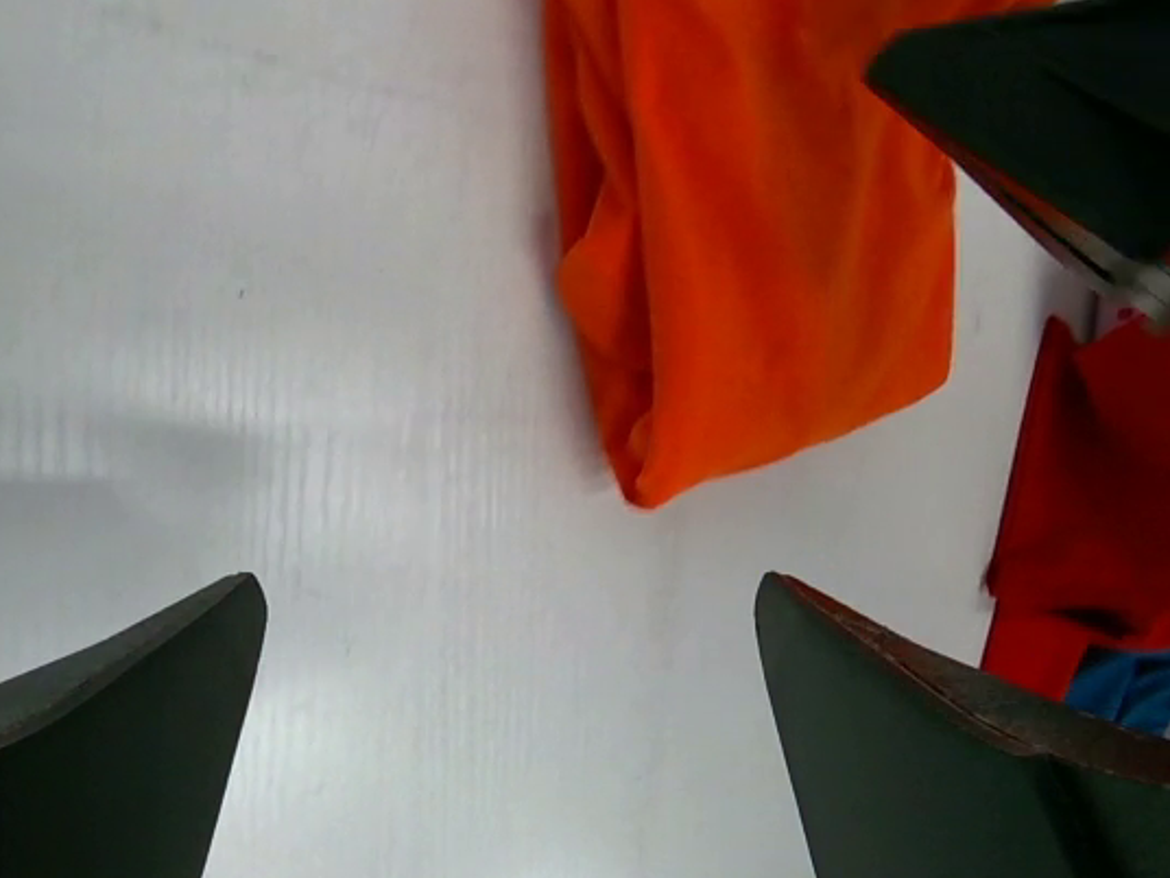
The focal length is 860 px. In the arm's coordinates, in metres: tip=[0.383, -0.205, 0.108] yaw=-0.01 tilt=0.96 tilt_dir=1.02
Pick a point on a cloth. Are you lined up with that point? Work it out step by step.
Cloth: pixel (1101, 564)
Where the gripper would land if lowered straight down: (276, 540)
Gap right in the picture ≈ 0.439 m
Gap up in the picture ≈ -0.046 m
Picture right, in the arm's axes = (cos(yaw), sin(yaw)) = (cos(-0.01), sin(-0.01)) = (1.000, -0.010)
Picture up, in the arm's axes = (-sin(yaw), cos(yaw)) = (0.010, 1.000)
Move = gap right × picture right + gap up × picture up = 0.439 × (1.000, -0.010) + (-0.046) × (0.010, 1.000) = (0.439, -0.050) m
Target = tip + move = (0.383, -0.205) + (0.439, -0.050) = (0.822, -0.255) m
Distance to move = √(0.439² + (-0.050)²) = 0.442 m
Lined up (within 0.02 m)? 0.442 ≥ 0.02, so no
